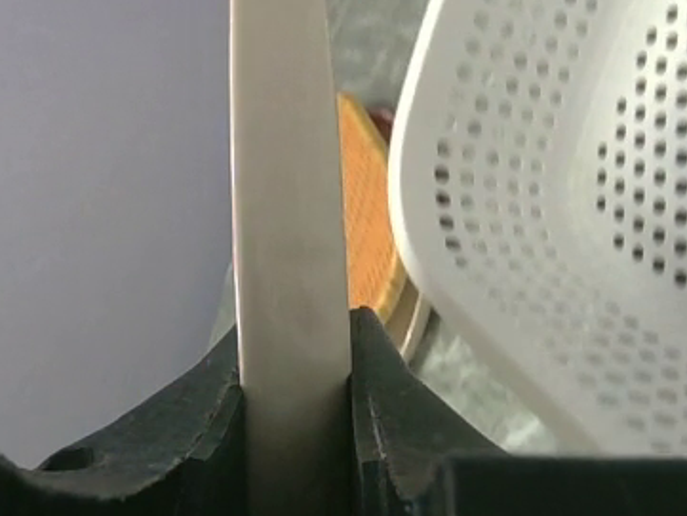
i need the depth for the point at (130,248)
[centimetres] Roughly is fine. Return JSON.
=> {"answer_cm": 76}
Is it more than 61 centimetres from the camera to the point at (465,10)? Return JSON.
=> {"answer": false}
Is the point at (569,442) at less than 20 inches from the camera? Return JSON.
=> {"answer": true}
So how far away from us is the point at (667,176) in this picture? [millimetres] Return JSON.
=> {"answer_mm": 308}
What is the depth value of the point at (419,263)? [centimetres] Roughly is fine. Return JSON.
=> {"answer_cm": 30}
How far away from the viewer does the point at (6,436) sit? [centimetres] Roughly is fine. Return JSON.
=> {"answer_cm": 77}
